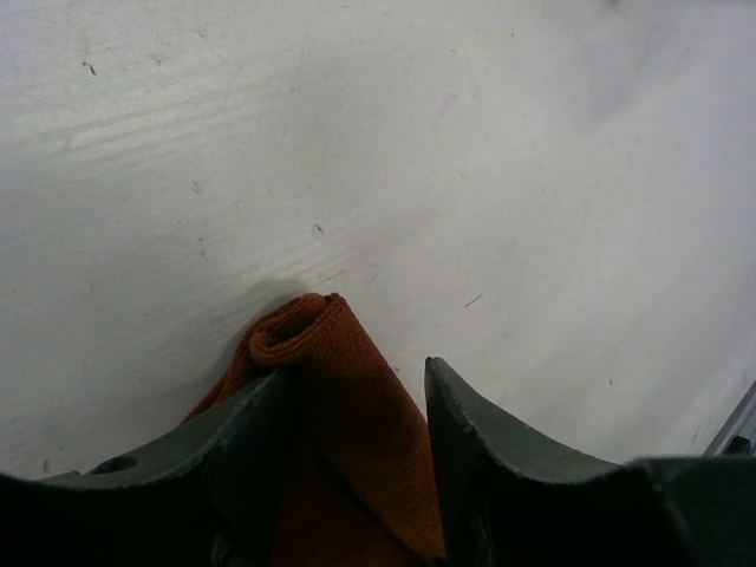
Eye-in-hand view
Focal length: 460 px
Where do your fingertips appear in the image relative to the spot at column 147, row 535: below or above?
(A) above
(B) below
A
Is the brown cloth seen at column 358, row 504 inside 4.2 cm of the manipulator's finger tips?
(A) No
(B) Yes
A
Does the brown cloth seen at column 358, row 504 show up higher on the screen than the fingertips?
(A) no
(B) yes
A
